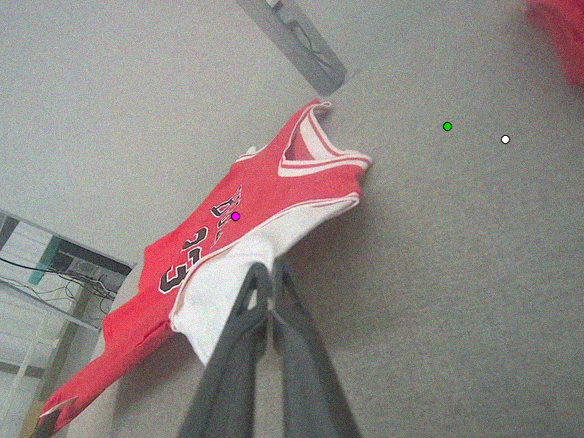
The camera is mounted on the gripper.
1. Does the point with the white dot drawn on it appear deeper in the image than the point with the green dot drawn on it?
no
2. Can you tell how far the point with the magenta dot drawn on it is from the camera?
320 mm
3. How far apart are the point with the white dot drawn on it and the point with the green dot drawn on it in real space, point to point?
45 mm
